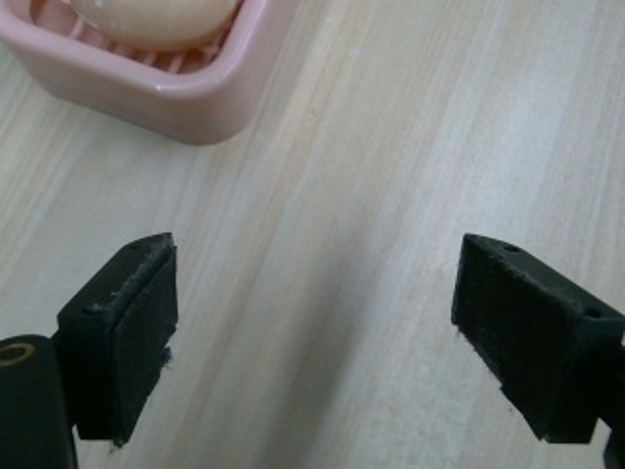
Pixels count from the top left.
### Please estimate how far the surface at (383,401) lies from the dish at pixel (159,92).
11.8 centimetres.

### How much distance separates the camera from the surface at (22,122)?
14.2 centimetres.

### how far is it the surface at (49,79) to the surface at (430,356)
15.5 centimetres.

### depth from camera for the dish at pixel (159,92)
11.6 centimetres.

